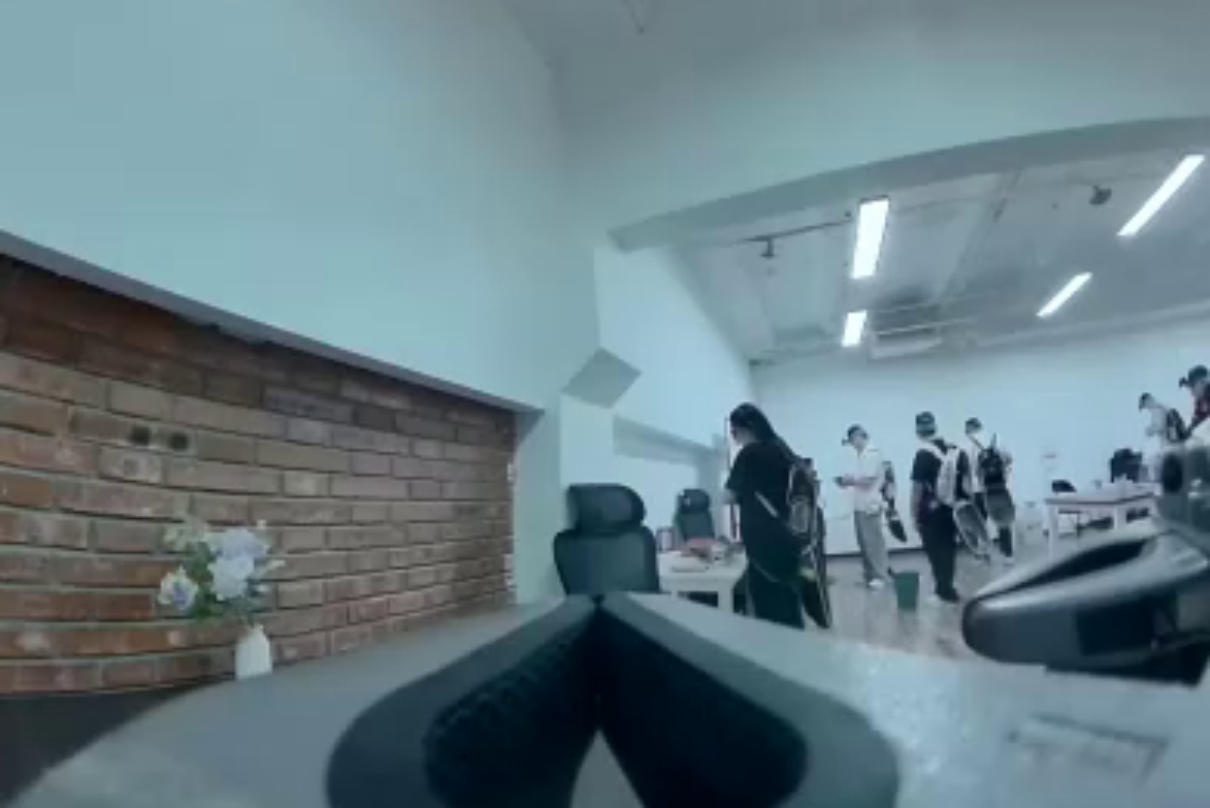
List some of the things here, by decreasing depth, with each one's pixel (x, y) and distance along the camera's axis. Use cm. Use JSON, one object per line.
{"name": "black office chair", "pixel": [694, 518], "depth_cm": 309.2}
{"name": "black backpack", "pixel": [796, 515], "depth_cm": 208.0}
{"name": "white folding table", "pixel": [679, 574], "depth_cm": 190.9}
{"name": "black office chair", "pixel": [608, 546], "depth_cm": 143.6}
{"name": "white vase", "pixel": [252, 651], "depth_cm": 60.9}
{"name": "white flower bouquet", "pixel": [218, 574], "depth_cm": 56.8}

